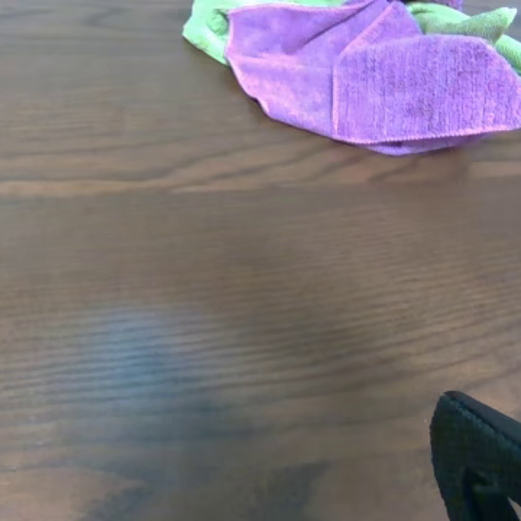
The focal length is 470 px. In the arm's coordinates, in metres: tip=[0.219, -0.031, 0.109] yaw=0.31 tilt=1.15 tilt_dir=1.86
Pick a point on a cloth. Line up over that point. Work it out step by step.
Cloth: pixel (398, 91)
Where the gripper would land: below the picture
Offset right in the picture ≈ 0.145 m
Offset up in the picture ≈ 0.275 m
Picture right, in the arm's axes = (cos(yaw), sin(yaw)) = (cos(0.31), sin(0.31)) = (0.952, 0.305)
Picture up, in the arm's axes = (-sin(yaw), cos(yaw)) = (-0.305, 0.952)
Move = offset right × picture right + offset up × picture up = 0.145 × (0.952, 0.305) + 0.275 × (-0.305, 0.952) = (0.054, 0.306) m
Goal = tip + move = (0.219, -0.031) + (0.054, 0.306) = (0.273, 0.275) m
Distance to move = √(0.054² + 0.306²) = 0.311 m
Lined up before moving (within 0.02 m)? 0.311 ≥ 0.02, so no
